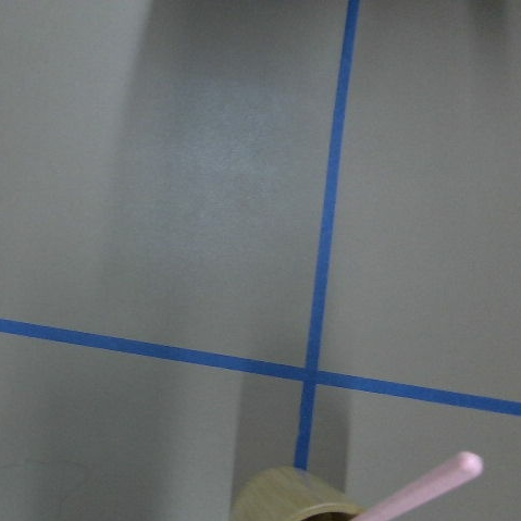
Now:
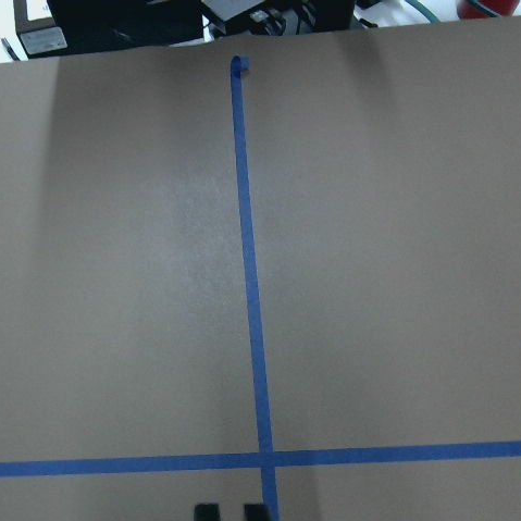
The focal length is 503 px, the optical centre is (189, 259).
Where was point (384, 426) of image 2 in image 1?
[423, 369]
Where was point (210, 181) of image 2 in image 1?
[306, 97]
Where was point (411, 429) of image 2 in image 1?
[447, 376]
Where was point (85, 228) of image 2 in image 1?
[170, 118]
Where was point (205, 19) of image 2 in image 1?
out of view
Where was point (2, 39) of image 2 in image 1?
out of view
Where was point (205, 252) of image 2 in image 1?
[287, 170]
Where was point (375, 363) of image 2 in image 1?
[429, 312]
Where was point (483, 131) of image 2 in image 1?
out of view
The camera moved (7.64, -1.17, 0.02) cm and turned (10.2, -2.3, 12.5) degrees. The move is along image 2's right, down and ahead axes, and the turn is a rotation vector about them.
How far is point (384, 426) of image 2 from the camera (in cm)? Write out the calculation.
Match in image 1: (423, 369)
Lens distortion: small
Corrected for the turn = (423, 369) rotated by (-10.2, 2.3, -12.5) degrees = (490, 409)
Parallax in x = 490 - 384 = 106 px
Pixels from centre = 490 - 189 = 301 px
Depth = (focal length * move right - pixels from centre * move ahead) / parallax = (503 * 7.64 - 301 * 0.02) / 106 = (3842.92 - 6.02) / 106 = 3836.9 / 106 = 36.2 cm
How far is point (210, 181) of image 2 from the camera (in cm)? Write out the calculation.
Match in image 1: (306, 97)
Lens distortion: small
Corrected for the turn = (306, 97) rotated by (-10.2, 2.3, -12.5) degrees = (295, 167)
Parallax in x = 295 - 210 = 85 px
Pixels from centre = 295 - 189 = 106 px
Depth = (focal length * move right - pixels from centre * move ahead) / parallax = (503 * 7.64 - 106 * 0.02) / 85 = (3842.92 - 2.12) / 85 = 3840.8 / 85 = 45.2 cm
